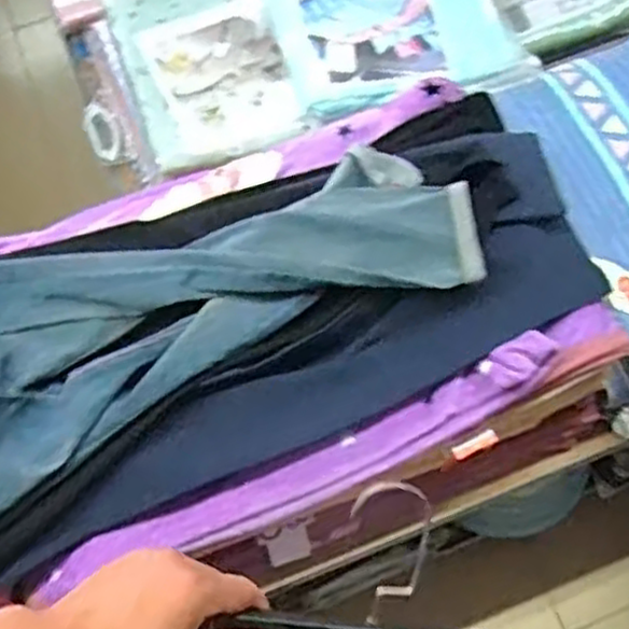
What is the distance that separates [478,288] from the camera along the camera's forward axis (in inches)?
36.30

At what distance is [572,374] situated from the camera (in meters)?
0.890

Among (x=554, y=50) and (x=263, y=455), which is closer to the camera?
(x=263, y=455)

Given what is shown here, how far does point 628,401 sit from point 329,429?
393 millimetres

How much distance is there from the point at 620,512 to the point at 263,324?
2.858ft

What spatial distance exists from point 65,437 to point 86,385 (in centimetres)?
5.7

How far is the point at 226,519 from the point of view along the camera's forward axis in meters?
0.862

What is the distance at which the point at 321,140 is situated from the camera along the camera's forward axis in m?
1.078

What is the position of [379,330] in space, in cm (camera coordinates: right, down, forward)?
(7.5, 1.8, 91.3)

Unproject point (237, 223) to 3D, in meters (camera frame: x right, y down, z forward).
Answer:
(-0.087, -0.103, 0.916)

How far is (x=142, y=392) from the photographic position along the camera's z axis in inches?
33.13

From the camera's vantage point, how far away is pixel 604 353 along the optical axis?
890mm

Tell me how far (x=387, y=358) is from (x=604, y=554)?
2.564 ft

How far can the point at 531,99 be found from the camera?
3.630 feet

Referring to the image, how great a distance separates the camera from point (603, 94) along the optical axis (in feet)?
3.652

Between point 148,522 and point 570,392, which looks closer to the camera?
point 148,522

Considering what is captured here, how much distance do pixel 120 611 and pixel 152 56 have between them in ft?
2.993

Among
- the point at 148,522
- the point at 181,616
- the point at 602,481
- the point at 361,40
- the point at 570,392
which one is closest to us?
the point at 181,616

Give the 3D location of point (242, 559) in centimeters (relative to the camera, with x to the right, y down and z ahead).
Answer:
(-8.6, 29.7, 97.2)

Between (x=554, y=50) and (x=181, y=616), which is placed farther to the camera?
(x=554, y=50)

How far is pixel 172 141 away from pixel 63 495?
1.729 feet

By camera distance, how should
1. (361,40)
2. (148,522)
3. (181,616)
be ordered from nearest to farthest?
(181,616)
(148,522)
(361,40)

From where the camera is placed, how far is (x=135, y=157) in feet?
4.032
